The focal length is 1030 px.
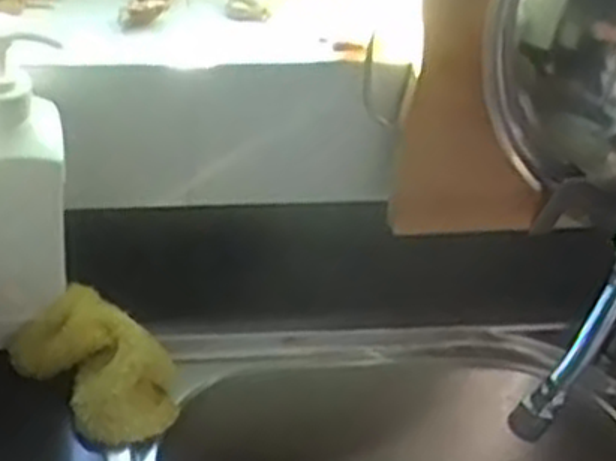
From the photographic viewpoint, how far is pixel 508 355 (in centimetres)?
91.4

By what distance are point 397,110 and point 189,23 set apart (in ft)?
0.572

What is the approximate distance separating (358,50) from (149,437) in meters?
0.334

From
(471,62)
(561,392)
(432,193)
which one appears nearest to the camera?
(561,392)

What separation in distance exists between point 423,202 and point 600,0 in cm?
20.2

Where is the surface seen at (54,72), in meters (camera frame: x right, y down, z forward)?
(-0.185, -0.116, 0.742)

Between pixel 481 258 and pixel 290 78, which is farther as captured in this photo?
pixel 481 258

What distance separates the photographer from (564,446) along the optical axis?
93.0cm

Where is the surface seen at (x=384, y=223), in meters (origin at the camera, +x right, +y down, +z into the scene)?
(0.062, -0.006, 0.872)

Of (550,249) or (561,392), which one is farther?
(550,249)

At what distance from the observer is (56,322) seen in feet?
2.534

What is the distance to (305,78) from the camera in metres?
0.781

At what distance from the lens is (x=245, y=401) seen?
917mm

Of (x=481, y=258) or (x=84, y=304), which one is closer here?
(x=84, y=304)

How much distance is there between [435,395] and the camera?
0.933 meters

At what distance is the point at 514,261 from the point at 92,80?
1.264 feet

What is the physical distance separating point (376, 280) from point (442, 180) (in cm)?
10.9

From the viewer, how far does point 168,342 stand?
845 mm

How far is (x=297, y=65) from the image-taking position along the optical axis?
0.776m

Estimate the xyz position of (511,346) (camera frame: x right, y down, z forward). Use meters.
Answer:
(0.171, 0.099, 0.914)

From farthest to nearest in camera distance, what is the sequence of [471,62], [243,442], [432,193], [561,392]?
[243,442] > [432,193] > [471,62] > [561,392]

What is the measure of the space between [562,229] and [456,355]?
13.8 centimetres

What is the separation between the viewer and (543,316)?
0.922 m
